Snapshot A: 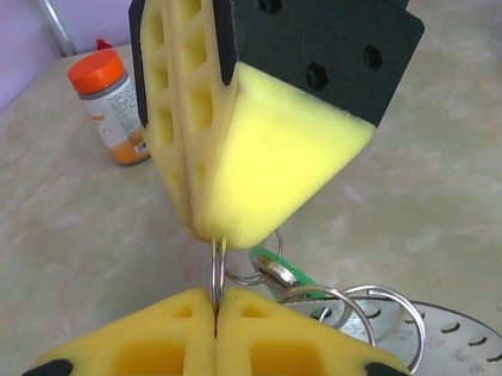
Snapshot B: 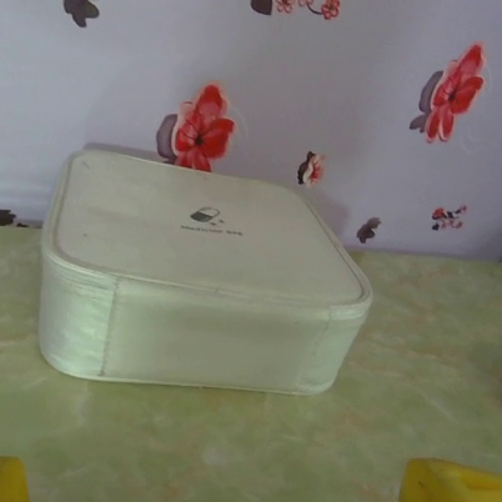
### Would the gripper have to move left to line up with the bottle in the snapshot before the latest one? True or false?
True

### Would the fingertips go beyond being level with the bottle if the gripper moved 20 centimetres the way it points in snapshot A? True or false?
False

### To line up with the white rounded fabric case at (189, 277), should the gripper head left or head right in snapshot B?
Left

